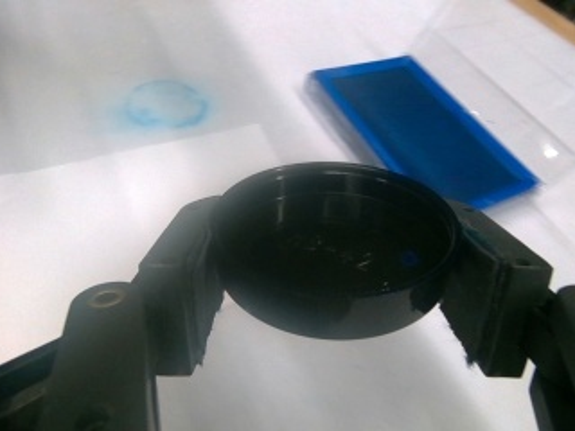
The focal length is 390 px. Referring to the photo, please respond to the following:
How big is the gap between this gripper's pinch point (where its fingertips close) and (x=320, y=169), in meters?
0.028

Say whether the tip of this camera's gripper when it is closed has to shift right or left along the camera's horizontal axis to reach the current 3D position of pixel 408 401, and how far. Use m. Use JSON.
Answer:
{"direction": "right", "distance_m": 0.039}

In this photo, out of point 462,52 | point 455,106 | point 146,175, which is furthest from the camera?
point 462,52

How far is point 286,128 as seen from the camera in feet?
0.804

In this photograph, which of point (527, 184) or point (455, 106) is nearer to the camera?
point (527, 184)

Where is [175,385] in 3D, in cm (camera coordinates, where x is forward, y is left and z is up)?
(15.1, 4.3, -6.6)

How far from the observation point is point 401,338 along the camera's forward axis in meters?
0.175

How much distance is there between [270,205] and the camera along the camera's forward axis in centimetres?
12.6

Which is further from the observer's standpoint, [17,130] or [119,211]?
[17,130]

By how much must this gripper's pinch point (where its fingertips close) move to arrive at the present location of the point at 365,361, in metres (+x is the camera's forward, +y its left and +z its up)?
(0.055, -0.023, -0.056)

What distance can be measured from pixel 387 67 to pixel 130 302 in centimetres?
26.0

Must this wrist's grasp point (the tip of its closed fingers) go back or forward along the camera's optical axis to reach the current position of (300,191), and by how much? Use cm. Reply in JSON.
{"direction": "forward", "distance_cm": 1.8}

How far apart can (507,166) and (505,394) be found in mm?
131

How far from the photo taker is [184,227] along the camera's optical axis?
0.089 meters

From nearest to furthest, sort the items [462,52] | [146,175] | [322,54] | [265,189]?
[265,189]
[146,175]
[322,54]
[462,52]

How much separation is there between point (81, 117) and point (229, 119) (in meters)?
0.084

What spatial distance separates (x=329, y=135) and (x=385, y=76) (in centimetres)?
6.6

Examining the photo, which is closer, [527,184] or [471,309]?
[471,309]

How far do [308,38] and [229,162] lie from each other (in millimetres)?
150

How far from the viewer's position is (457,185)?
217mm

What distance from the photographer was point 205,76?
263mm

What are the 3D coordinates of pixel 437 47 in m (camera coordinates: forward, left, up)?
(0.333, -0.130, 0.145)

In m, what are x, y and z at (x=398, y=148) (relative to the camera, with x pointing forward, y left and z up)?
(0.228, -0.065, 0.040)

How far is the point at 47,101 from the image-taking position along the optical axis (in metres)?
0.230

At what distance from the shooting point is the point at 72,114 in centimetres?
22.7

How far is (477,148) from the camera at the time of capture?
0.238 m

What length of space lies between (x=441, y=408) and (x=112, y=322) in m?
0.147
